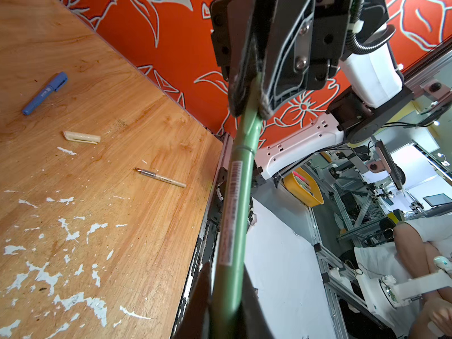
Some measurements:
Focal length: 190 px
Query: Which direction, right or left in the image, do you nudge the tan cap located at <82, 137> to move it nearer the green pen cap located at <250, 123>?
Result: right
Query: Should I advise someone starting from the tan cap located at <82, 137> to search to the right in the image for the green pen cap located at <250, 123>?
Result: yes
